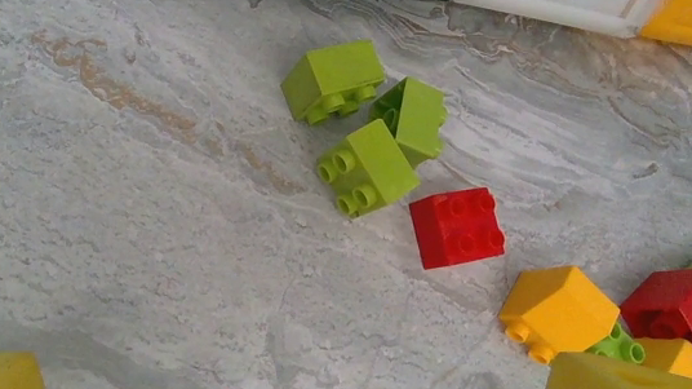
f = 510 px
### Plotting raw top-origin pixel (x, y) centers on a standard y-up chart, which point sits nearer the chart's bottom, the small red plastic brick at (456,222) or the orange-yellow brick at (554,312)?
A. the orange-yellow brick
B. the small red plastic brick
B. the small red plastic brick

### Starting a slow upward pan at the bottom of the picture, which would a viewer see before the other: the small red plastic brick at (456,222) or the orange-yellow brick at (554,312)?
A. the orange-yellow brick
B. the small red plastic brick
A. the orange-yellow brick

